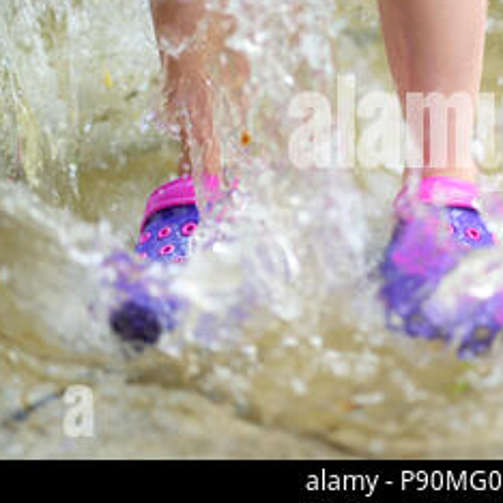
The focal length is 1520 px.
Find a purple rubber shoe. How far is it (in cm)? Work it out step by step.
Position in the image: (433, 261)
Endpoints: (420, 183), (467, 355)
Apparent size = sqrt((467 - 420)^2 + (355 - 183)^2) = 178 px
True size ≈ 12.7 cm
Depth = focal length * true size / apparent size = 1520 * 12.7 / 178 = 108.4 cm
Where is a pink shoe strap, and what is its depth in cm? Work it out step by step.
Position in the image: (177, 194)
Endpoints: (142, 216), (218, 177)
Apparent size = sqrt((218 - 142)^2 + (216 - 177)^2) = 85 px
True size ≈ 6.6 cm
Depth = focal length * true size / apparent size = 1520 * 6.6 / 85 = 118.0 cm
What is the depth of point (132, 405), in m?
1.045
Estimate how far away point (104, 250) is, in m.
1.042
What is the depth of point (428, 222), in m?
1.100
